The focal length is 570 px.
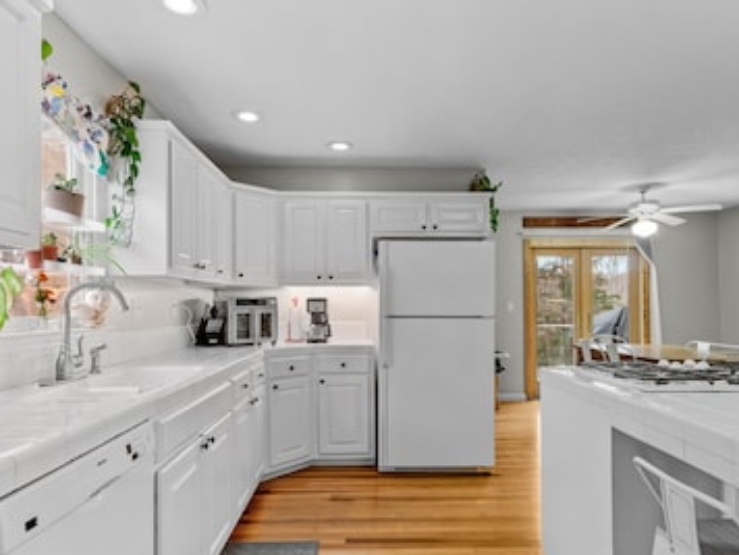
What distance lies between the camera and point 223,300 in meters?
4.33

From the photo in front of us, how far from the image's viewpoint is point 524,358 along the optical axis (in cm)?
721

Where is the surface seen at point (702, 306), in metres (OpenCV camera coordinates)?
(4.39, 0.39, 7.48)

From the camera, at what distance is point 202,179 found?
3431 mm

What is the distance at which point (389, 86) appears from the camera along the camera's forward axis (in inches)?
122

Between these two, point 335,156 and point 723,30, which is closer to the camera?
point 723,30

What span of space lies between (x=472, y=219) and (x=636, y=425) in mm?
3098

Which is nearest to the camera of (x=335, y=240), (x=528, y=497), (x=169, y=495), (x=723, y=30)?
(x=169, y=495)

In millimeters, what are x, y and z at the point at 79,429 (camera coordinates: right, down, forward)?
(-641, 337, 1276)

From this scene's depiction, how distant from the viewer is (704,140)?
13.5ft

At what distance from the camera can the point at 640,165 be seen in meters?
4.86

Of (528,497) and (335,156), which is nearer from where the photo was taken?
(528,497)

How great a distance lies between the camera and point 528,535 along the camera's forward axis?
2982 millimetres

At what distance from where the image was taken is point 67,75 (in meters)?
2.42

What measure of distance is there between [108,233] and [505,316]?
539 cm

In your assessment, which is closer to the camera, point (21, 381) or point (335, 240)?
point (21, 381)

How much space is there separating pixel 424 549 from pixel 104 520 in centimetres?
185

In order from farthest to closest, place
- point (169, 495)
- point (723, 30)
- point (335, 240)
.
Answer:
1. point (335, 240)
2. point (723, 30)
3. point (169, 495)

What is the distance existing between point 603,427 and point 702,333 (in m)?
6.67

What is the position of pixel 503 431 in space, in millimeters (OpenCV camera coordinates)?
(1292, 1484, 5485)

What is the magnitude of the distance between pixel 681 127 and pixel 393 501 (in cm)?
308

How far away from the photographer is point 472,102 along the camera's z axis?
132 inches

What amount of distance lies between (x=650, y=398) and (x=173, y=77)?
104 inches
